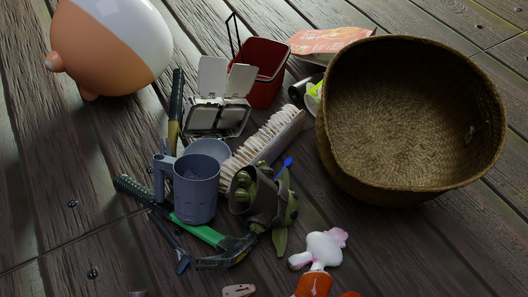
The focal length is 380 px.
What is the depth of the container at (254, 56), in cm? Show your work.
Edge pixels: (233, 11), (267, 109)
True size ≈ 24.0 cm
Apparent size = √((267 - 233)² + (109 - 11)²) = 104 px
Distance = focal length · true size / apparent size = 380 · 24.0 / 104 = 87.7 cm
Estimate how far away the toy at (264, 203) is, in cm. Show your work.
Edge pixels: (283, 166), (283, 255)
True size ≈ 16.3 cm
Apparent size = 255 - 166 = 89 px
Distance = focal length · true size / apparent size = 380 · 16.3 / 89 = 69.6 cm
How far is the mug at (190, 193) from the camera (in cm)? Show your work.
Edge pixels: (192, 153), (192, 225)
True size ≈ 13.0 cm
Apparent size = 225 - 153 = 72 px
Distance = focal length · true size / apparent size = 380 · 13.0 / 72 = 68.6 cm
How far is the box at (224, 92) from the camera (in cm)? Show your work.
Edge pixels: (225, 58), (206, 137)
True size ≈ 17.0 cm
Apparent size = √((225 - 206)² + (137 - 58)²) = 81 px
Distance = focal length · true size / apparent size = 380 · 17.0 / 81 = 79.8 cm
